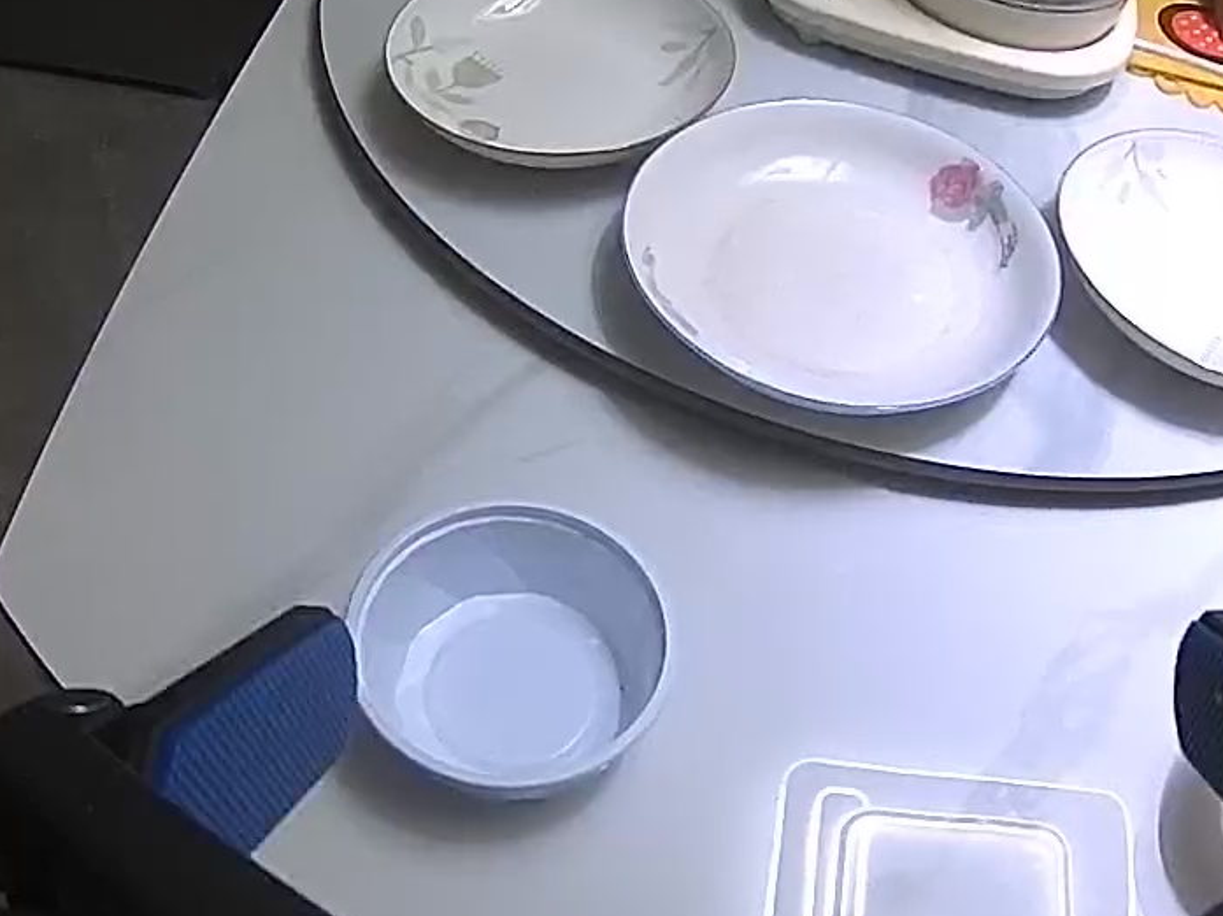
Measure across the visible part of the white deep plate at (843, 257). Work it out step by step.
Real span ≈ 20.5 cm
Edges: (627, 199), (1053, 315)
Span in pixels = √((1053 - 627)² + (315 - 199)²) = 442 px
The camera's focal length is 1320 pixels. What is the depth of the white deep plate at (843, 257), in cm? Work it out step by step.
Distance = focal length · real span / span in pixels = 1320 · 20.5 / 442 = 61.2 cm
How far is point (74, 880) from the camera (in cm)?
7.4
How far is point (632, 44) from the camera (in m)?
0.741
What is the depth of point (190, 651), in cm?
48.0
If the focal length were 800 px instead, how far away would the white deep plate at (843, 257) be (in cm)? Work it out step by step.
Distance = focal length · real span / span in pixels = 800 · 20.5 / 442 = 37.1 cm
